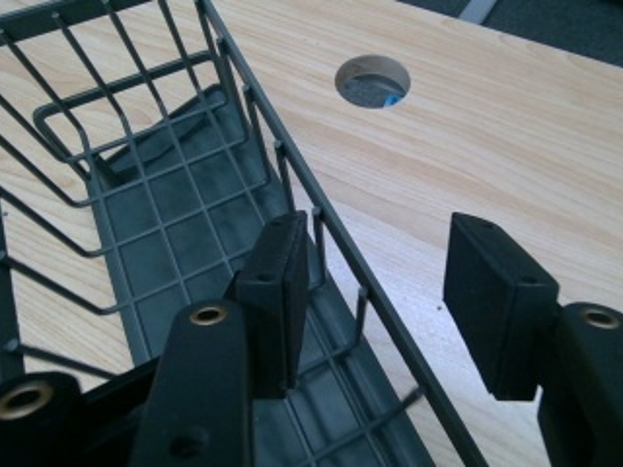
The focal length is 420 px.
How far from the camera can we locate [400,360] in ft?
0.634

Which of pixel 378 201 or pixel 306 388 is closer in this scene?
pixel 306 388

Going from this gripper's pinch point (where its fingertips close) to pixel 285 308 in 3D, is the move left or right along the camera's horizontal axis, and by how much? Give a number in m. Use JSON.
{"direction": "left", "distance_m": 0.022}

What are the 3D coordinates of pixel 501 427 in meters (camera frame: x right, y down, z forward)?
(0.082, 0.084, 0.177)

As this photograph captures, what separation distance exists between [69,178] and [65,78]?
0.085 metres

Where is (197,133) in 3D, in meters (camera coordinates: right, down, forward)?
(-0.070, -0.062, 0.268)

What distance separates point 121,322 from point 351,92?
0.198 m

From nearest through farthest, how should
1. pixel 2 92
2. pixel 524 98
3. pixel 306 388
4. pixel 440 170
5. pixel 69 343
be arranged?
pixel 306 388 → pixel 69 343 → pixel 440 170 → pixel 524 98 → pixel 2 92

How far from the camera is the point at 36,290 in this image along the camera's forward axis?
22.6cm

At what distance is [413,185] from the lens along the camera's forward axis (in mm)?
237

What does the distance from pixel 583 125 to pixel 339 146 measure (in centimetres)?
15.1

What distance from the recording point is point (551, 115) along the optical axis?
0.253 meters

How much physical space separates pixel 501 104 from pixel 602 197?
0.084 metres

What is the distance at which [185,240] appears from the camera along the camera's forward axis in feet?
0.773

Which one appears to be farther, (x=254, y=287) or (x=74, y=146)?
(x=74, y=146)

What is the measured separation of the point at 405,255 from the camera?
0.715 feet

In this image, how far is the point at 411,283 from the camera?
21.1cm

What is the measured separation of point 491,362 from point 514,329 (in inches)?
0.40

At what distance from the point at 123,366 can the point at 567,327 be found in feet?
0.645

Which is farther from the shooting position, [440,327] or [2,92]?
[2,92]

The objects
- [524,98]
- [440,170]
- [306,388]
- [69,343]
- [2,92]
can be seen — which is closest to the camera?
[306,388]

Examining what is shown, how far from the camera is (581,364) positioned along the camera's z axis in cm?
5.8

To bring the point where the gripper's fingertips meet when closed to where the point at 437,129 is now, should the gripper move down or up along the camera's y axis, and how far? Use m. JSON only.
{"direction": "up", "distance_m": 0.071}

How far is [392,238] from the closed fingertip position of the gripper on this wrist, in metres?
0.115

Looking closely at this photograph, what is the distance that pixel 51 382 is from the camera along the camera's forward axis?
6.2cm

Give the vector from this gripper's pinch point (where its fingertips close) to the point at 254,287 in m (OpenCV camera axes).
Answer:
(-0.028, 0.003, -0.035)

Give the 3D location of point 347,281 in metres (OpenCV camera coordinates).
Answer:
(0.019, 0.025, 0.218)
